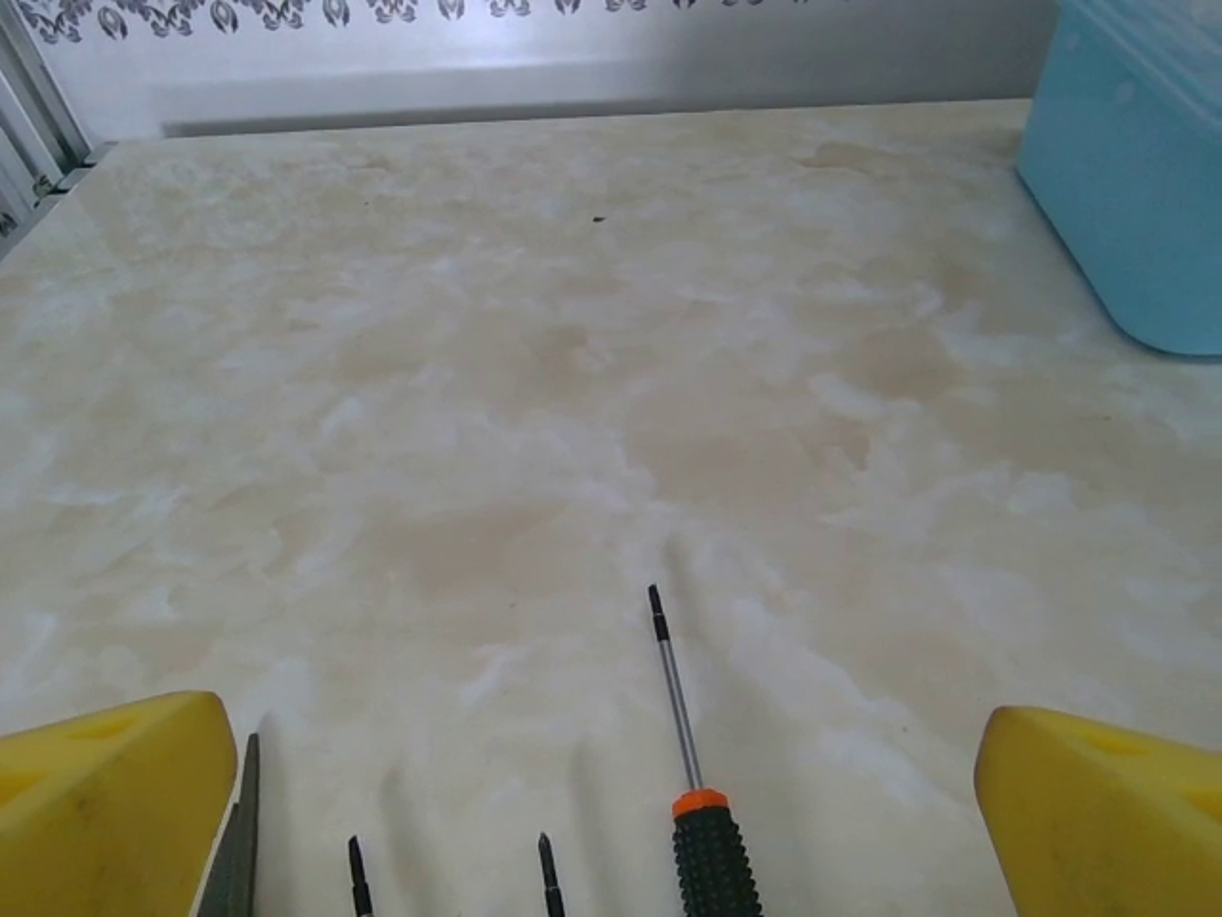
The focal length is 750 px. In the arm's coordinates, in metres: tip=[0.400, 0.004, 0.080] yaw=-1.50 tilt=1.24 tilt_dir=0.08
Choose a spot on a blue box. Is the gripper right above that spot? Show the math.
Blue box: at (1121, 142)
Where the gripper would land: (610, 895)
Gap right in the picture ≈ 0.165 m
Gap up in the picture ≈ 0.201 m
Picture right, in the arm's axes = (cos(yaw), sin(yaw)) = (cos(-1.50), sin(-1.50)) = (0.071, -0.997)
Picture up, in the arm's axes = (-sin(yaw), cos(yaw)) = (0.997, 0.071)
Move = gap right * picture right + gap up * picture up = 0.165 * (0.071, -0.997) + 0.201 * (0.997, 0.071) = (0.212, -0.150) m
New position = tip + move = (0.400, 0.004) + (0.212, -0.150) = (0.612, -0.146) m
Distance to move = sqrt(0.212^2 + (-0.150)^2) = 0.260 m
Lined up (within 0.02 m)? 0.260 >= 0.02, so no
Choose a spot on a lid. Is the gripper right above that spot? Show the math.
Lid: at (1169, 39)
Where the gripper would land: (610, 895)
Gap right in the picture ≈ 0.163 m
Gap up in the picture ≈ 0.199 m
Picture right, in the arm's axes = (cos(yaw), sin(yaw)) = (cos(-1.50), sin(-1.50)) = (0.071, -0.997)
Picture up, in the arm's axes = (-sin(yaw), cos(yaw)) = (0.997, 0.071)
Move = gap right * picture right + gap up * picture up = 0.163 * (0.071, -0.997) + 0.199 * (0.997, 0.071) = (0.210, -0.148) m
New position = tip + move = (0.400, 0.004) + (0.210, -0.148) = (0.610, -0.144) m
Distance to move = sqrt(0.210^2 + (-0.148)^2) = 0.257 m
Lined up (within 0.02 m)? 0.257 >= 0.02, so no
